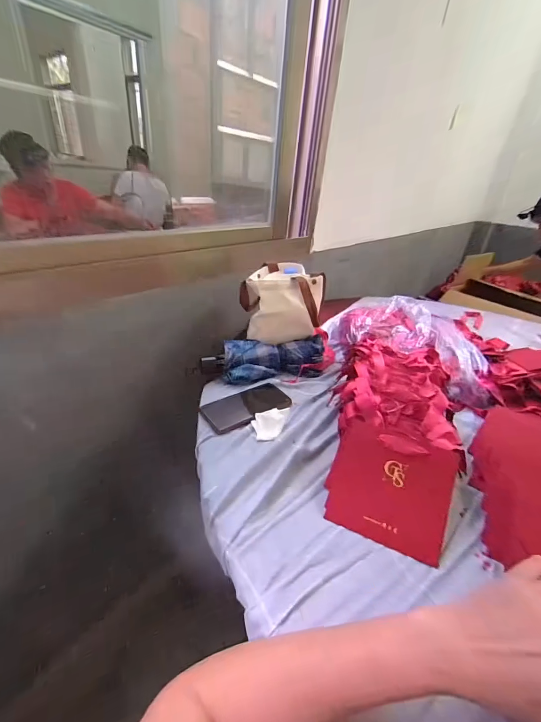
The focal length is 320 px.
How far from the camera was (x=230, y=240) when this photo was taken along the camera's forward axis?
829 millimetres

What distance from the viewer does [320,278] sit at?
68.6 cm

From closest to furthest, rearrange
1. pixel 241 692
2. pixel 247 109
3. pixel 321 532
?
pixel 241 692, pixel 321 532, pixel 247 109

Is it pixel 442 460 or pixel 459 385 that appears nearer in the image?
pixel 442 460

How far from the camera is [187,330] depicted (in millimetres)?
848

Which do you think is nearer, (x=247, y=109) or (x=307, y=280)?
(x=307, y=280)

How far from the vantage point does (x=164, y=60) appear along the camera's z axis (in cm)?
120.1

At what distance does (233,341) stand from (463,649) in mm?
561

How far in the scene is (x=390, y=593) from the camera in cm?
35.4

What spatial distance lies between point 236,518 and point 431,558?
23.8cm

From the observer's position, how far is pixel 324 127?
34.92 inches

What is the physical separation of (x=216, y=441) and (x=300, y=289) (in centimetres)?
35.8

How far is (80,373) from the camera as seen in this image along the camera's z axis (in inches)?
27.51

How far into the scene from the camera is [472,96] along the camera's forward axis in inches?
57.09

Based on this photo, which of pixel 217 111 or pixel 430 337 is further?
pixel 217 111

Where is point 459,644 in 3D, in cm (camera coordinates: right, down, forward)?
(13.7, 20.5, 22.9)

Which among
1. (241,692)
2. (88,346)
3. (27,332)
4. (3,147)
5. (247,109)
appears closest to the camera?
(241,692)

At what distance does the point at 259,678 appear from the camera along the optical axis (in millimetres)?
257

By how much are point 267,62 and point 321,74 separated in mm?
536

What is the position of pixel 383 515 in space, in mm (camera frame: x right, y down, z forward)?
(145, 198, 408)

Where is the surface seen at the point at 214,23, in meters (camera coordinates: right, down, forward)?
(-0.193, -1.160, 1.092)

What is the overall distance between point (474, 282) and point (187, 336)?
180.0 cm

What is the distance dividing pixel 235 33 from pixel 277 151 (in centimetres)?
71.3
